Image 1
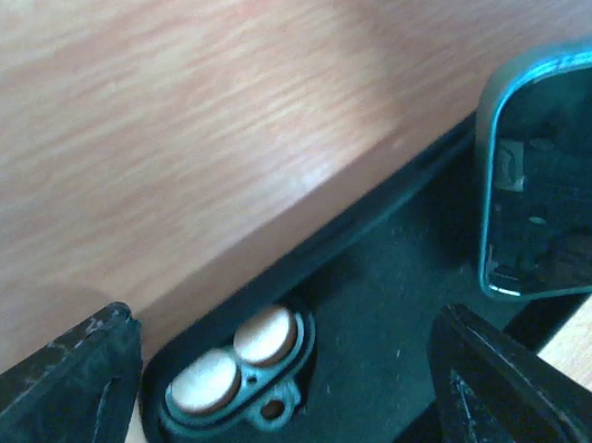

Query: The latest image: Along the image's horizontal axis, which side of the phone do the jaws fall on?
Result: left
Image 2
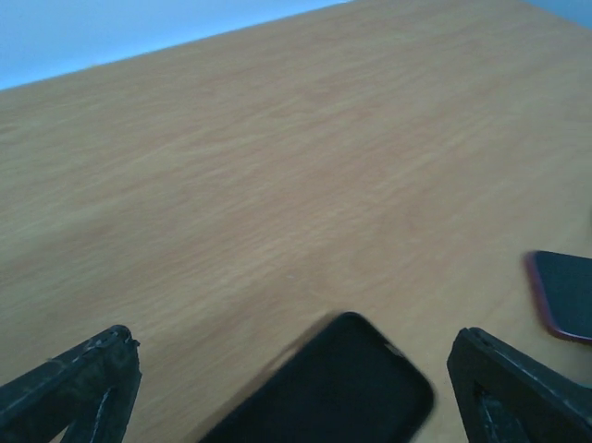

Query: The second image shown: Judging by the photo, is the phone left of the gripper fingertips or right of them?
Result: right
